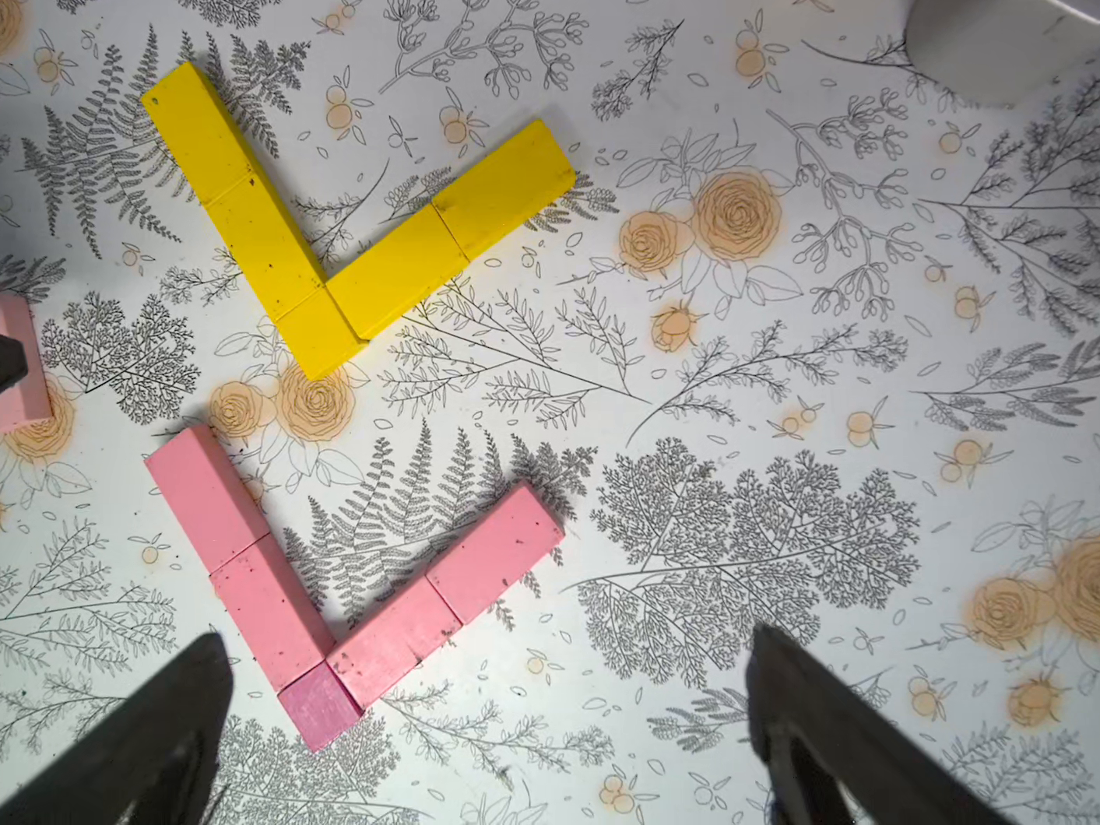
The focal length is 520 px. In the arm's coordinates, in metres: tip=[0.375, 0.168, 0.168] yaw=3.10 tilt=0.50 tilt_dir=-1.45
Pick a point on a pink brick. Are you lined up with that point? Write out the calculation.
Pink brick: at (520, 531)
Where the gripper would land: (515, 492)
Error right in the picture ≈ 0.003 m
Error up in the picture ≈ -0.017 m
Picture right, in the arm's axes = (cos(yaw), sin(yaw)) = (cos(3.10), sin(3.10)) = (-0.999, 0.042)
Picture up, in the arm's axes = (-sin(yaw), cos(yaw)) = (-0.042, -0.999)
Move = error right · picture right + error up · picture up = 0.003 · (-0.999, 0.042) + (-0.017) · (-0.042, -0.999) = (-0.002, 0.017) m
Target = tip + move = (0.375, 0.168) + (-0.002, 0.017) = (0.373, 0.185) m
Length of the move = √((-0.002)² + 0.017²) = 0.017 m
Lined up (within 0.02 m)? 0.017 < 0.02, so yes
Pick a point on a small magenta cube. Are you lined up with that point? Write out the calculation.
Small magenta cube: at (318, 703)
Where the gripper would land: (515, 492)
Error right in the picture ≈ -0.092 m
Error up in the picture ≈ -0.095 m
Picture right, in the arm's axes = (cos(yaw), sin(yaw)) = (cos(3.10), sin(3.10)) = (-0.999, 0.042)
Picture up, in the arm's axes = (-sin(yaw), cos(yaw)) = (-0.042, -0.999)
Move = error right · picture right + error up · picture up = -0.092 · (-0.999, 0.042) + (-0.095) · (-0.042, -0.999) = (0.096, 0.091) m
Target = tip + move = (0.375, 0.168) + (0.096, 0.091) = (0.471, 0.259) m
Length of the move = √(0.096² + 0.091²) = 0.132 m
Lined up (within 0.02 m)? 0.132 ≥ 0.02, so no
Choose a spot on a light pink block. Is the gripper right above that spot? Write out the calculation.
Light pink block: at (209, 499)
Where the gripper would land: (515, 492)
Error right in the picture ≈ -0.146 m
Error up in the picture ≈ -0.006 m
Picture right, in the arm's axes = (cos(yaw), sin(yaw)) = (cos(3.10), sin(3.10)) = (-0.999, 0.042)
Picture up, in the arm's axes = (-sin(yaw), cos(yaw)) = (-0.042, -0.999)
Move = error right · picture right + error up · picture up = -0.146 · (-0.999, 0.042) + (-0.006) · (-0.042, -0.999) = (0.146, 0.000) m
Target = tip + move = (0.375, 0.168) + (0.146, 0.000) = (0.521, 0.168) m
Length of the move = √(0.146² + 0.000²) = 0.146 m
Lined up (within 0.02 m)? 0.146 ≥ 0.02, so no
